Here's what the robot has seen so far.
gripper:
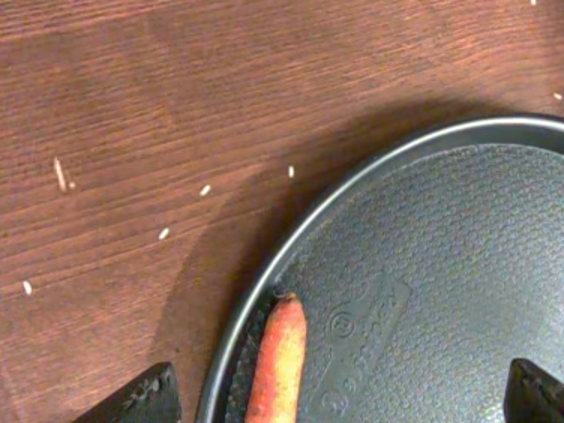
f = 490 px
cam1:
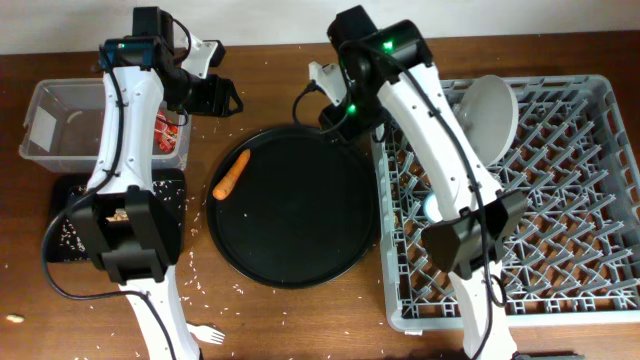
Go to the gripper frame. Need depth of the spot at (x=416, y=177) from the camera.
Somewhere near 26.4 cm.

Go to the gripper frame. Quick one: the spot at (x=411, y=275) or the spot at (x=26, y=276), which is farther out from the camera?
the spot at (x=411, y=275)

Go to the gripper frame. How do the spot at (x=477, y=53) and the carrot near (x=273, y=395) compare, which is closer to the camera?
Pretty sure it's the carrot near (x=273, y=395).

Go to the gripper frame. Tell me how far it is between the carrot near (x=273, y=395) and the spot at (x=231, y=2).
Approximately 18.9 cm.

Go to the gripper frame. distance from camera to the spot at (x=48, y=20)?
Roughly 22.6 cm from the viewpoint.

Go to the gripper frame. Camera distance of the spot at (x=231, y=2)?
About 24.2 cm.

